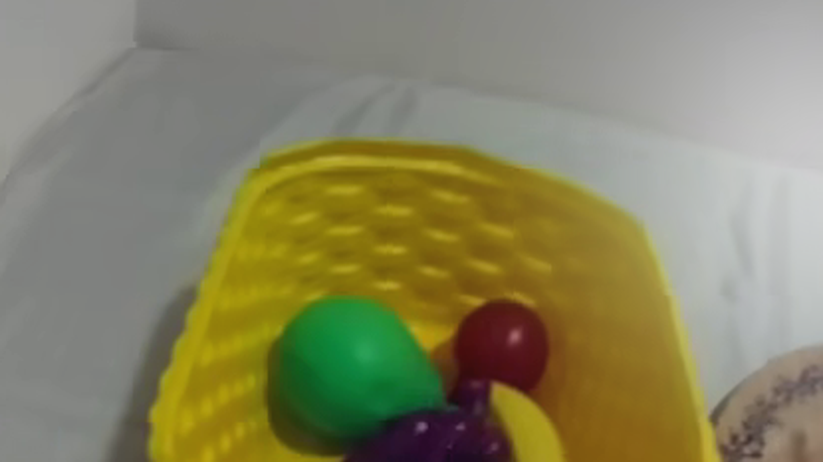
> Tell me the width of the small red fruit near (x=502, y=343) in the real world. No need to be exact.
approx. 0.05 m
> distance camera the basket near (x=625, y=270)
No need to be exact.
approx. 0.34 m
